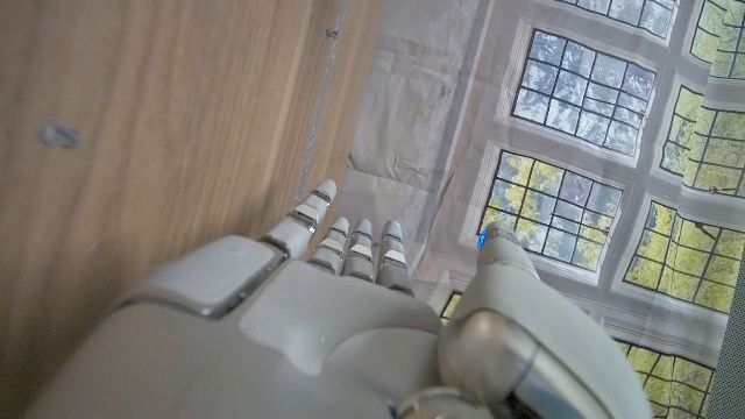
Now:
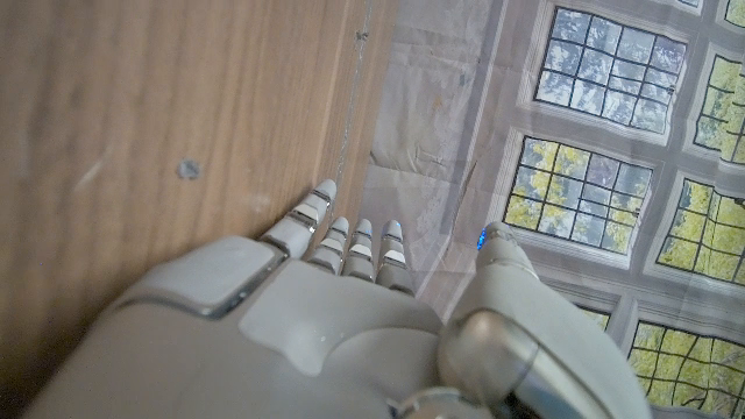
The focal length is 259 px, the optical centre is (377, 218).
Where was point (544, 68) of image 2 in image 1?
[521, 85]
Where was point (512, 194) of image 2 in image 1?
[488, 207]
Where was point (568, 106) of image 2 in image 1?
[544, 124]
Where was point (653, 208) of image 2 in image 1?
[622, 228]
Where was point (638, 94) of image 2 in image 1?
[611, 117]
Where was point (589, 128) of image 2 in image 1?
[564, 146]
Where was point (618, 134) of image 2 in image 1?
[592, 154]
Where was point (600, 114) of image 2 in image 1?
[574, 133]
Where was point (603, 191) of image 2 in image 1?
[575, 208]
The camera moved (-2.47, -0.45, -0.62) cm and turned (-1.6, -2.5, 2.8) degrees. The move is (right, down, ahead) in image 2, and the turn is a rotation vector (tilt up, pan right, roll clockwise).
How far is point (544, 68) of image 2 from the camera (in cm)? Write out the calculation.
Match in image 1: (521, 85)
Lens distortion: small, but non-square pixels can throw off triangulation
Estimated depth: about 49.8 cm
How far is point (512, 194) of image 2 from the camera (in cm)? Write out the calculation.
Match in image 1: (488, 207)
Lens distortion: small
Without the rotation = (488, 207) rotated by (1.6, 2.5, -2.8) degrees = (501, 194)
Parallax in x = 501 - 512 = -11 px
Pixels from centre = 501 - 377 = 124 px
Depth = (focal length * move right - pixels from centre * move ahead) / parallax = (259 * (-2.47) - 124 * (-0.62)) / (-11) = (-639.73 - (-76.88)) / (-11) = -562.85 / (-11) = 51.2 cm
